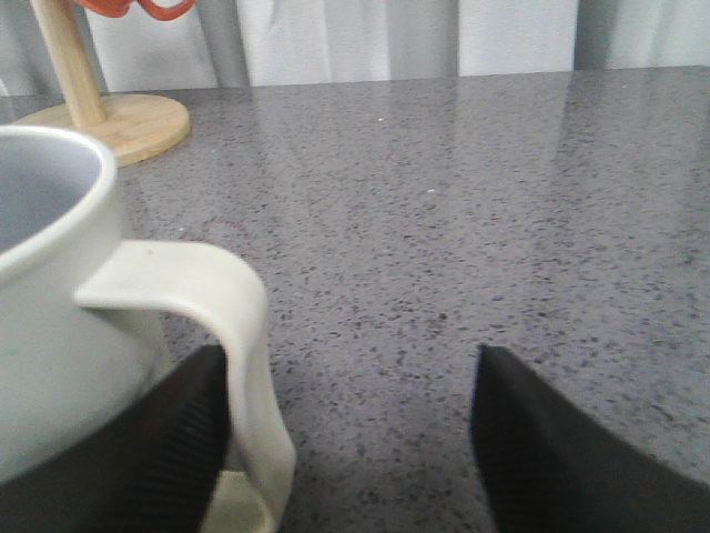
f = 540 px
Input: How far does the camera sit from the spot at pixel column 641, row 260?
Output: 23.1 centimeters.
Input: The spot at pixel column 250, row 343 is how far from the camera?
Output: 9.8 centimeters.
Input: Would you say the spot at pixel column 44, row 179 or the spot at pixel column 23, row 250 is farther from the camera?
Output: The spot at pixel column 44, row 179.
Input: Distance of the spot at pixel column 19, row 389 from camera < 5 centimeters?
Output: No.
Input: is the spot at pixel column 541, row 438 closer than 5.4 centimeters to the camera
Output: No.
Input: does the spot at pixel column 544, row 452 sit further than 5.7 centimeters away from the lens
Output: Yes.
